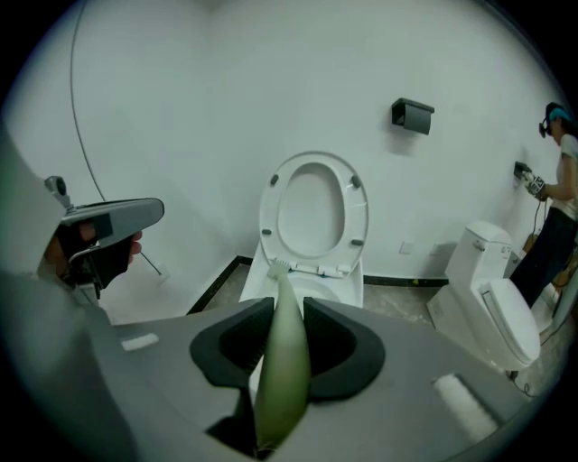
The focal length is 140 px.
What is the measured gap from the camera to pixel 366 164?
0.579 m

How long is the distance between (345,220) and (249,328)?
390 mm

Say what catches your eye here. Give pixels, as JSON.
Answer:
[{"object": "black box", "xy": [411, 112]}, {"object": "green handle", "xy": [280, 380]}]

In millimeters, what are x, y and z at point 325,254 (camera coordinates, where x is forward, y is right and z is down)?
(440, 124, 78)

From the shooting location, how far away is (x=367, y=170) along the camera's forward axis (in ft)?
1.935

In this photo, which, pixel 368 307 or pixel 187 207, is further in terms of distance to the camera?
pixel 368 307

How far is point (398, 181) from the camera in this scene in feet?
1.843

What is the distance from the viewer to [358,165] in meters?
0.594

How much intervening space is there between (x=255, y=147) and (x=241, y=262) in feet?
2.978

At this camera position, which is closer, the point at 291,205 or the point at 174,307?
the point at 291,205

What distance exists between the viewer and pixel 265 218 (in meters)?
0.475

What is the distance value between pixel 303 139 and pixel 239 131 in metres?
0.380

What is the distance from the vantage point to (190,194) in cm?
65.3

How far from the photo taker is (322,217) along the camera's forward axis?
44.4 centimetres

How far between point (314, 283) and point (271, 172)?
0.615m

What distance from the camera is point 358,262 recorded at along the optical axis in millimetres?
427

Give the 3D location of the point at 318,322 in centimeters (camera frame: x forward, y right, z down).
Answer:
(8.2, 2.1, 6.2)

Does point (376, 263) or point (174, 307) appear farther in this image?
point (376, 263)
